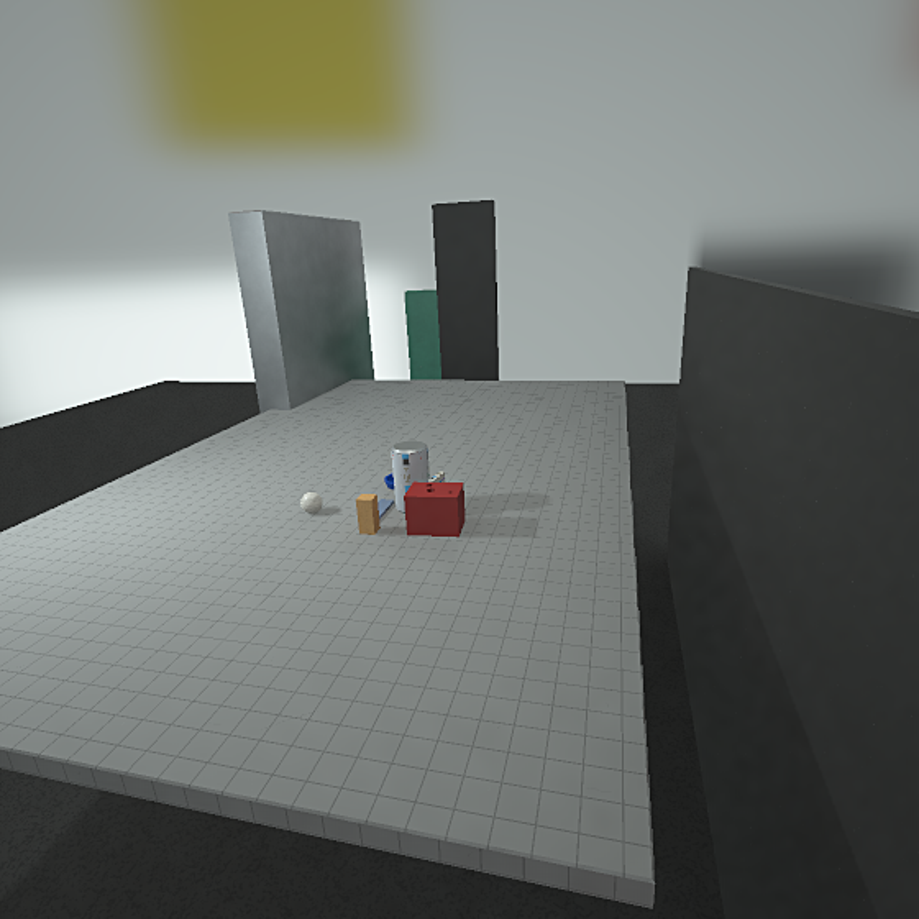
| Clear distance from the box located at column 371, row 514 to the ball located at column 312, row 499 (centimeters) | 11.3 centimeters |
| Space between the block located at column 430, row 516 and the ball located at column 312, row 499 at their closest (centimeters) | 18.2 centimeters |
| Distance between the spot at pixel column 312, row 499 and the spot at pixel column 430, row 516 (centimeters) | 24.6 centimeters |
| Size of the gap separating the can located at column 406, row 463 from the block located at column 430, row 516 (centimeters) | 1.8 centimeters |
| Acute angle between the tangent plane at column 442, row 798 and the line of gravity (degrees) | 90° |
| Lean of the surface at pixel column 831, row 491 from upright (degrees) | 0° |
